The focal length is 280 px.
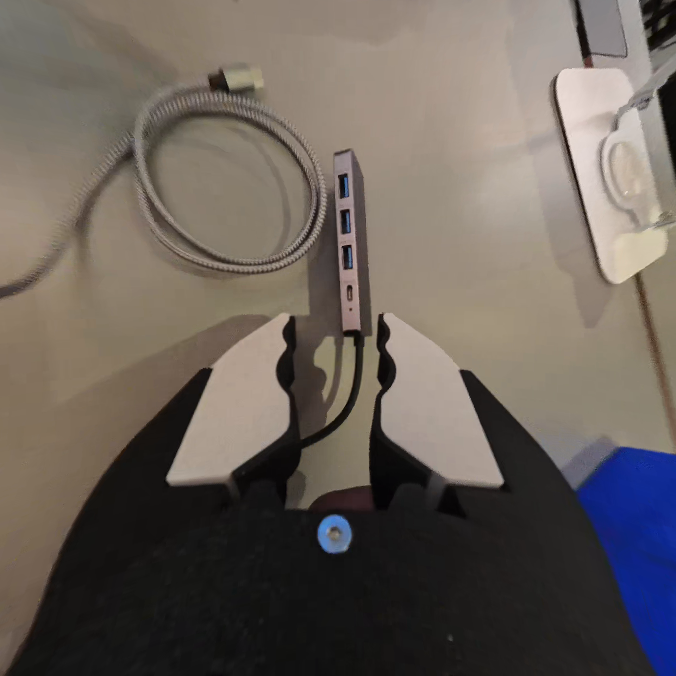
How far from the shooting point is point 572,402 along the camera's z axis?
0.887ft

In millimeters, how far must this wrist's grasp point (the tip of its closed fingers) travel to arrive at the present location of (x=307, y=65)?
161

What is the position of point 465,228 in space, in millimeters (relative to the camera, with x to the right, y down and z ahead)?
(101, -87, 225)

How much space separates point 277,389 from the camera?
0.276 ft

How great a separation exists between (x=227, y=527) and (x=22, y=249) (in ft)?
0.487

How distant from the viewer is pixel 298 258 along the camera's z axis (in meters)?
0.159

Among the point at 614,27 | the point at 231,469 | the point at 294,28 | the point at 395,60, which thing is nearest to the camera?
the point at 231,469

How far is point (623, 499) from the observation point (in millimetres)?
236

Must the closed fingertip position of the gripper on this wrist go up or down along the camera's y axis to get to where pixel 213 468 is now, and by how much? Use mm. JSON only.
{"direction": "down", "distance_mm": 39}

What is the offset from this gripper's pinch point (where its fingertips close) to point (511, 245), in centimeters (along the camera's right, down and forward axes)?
(15.1, -7.1, 10.2)

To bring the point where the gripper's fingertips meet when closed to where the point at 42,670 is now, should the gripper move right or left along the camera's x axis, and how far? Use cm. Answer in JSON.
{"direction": "left", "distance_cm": 4.0}

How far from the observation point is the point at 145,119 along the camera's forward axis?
133 mm

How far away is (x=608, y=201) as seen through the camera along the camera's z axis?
30.8 centimetres

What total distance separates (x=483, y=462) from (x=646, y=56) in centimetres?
62.2

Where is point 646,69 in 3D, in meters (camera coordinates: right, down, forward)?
(0.402, -0.349, 0.369)

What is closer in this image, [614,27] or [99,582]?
[99,582]

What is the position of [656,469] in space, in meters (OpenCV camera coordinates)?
(0.282, 0.117, 0.251)

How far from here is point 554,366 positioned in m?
0.262

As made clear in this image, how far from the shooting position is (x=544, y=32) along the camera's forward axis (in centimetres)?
27.7

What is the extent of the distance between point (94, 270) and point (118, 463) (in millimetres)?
105

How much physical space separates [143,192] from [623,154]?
45.9cm

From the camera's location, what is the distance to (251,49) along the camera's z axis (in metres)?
0.160

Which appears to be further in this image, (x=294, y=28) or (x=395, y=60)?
(x=395, y=60)

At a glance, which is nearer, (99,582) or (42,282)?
(99,582)

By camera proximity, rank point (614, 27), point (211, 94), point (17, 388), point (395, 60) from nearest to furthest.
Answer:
point (17, 388) < point (211, 94) < point (395, 60) < point (614, 27)

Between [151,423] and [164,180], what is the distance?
0.412ft

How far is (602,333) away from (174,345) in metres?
0.392
